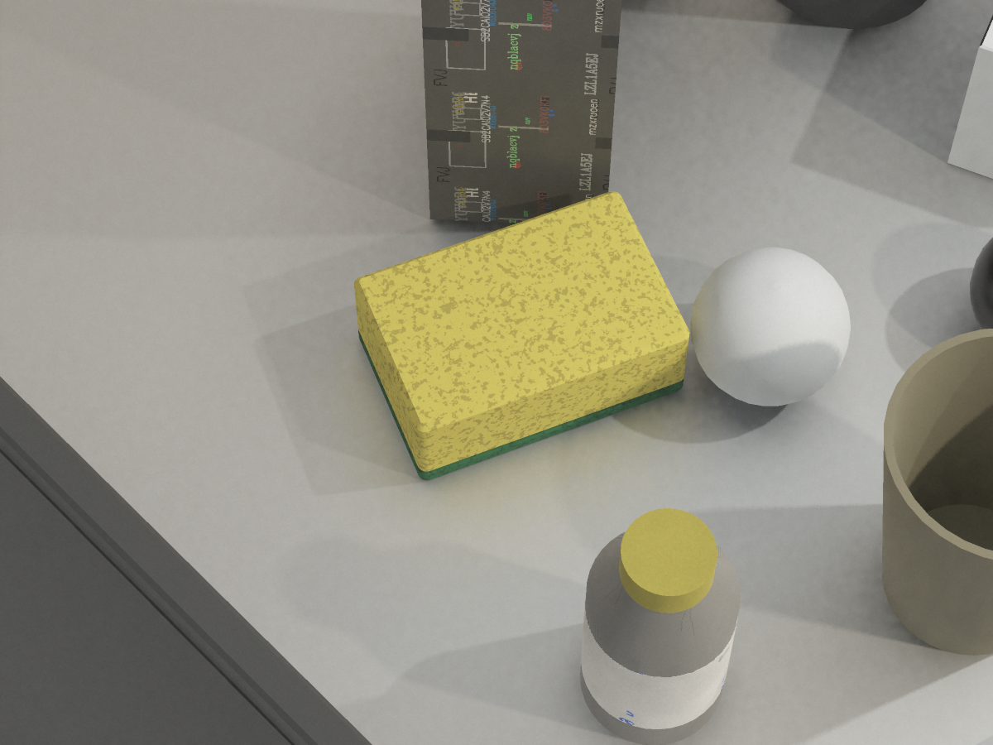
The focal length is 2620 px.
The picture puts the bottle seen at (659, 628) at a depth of 0.820 metres.
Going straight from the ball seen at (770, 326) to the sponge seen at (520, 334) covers 0.087 metres.
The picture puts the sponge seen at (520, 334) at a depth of 0.920 metres.
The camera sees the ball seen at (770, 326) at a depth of 0.907 metres.
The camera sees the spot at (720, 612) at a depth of 0.827 metres.
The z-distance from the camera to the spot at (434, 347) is 0.917 metres.
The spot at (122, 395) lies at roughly 0.954 metres from the camera.
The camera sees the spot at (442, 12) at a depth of 0.875 metres.
